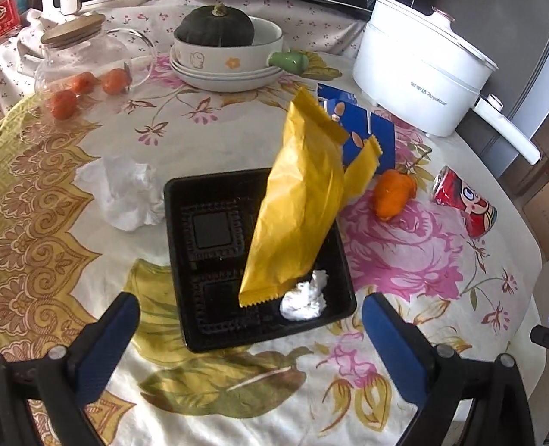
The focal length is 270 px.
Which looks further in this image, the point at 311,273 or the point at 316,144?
the point at 311,273

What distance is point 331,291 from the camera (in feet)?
0.573

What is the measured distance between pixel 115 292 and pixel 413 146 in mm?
402

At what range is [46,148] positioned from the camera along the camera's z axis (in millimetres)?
217

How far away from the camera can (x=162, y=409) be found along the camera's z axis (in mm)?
131

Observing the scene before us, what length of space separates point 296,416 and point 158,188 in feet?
0.656

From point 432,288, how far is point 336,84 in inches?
13.39

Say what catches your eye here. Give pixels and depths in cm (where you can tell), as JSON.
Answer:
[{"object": "table", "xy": [456, 294], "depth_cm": 21.6}, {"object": "yellow bag", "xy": [301, 217], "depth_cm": 14.5}, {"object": "crumpled tissue", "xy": [305, 297], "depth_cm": 16.2}, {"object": "blue wrapper", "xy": [374, 131]}, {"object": "orange peel", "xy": [393, 193], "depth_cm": 23.2}, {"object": "black tray", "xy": [193, 294], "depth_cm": 16.0}]

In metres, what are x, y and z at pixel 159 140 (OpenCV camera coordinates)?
(-0.121, -0.088, 0.252)

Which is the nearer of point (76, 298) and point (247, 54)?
point (76, 298)

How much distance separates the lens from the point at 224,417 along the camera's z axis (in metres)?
0.138

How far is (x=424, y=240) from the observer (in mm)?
246

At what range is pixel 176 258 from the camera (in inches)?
6.02

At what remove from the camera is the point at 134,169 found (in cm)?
17.8

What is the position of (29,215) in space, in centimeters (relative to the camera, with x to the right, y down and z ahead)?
(-23.4, -0.7, 17.4)

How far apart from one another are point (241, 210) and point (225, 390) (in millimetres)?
128

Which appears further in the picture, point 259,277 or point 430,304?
point 430,304

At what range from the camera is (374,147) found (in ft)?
0.641
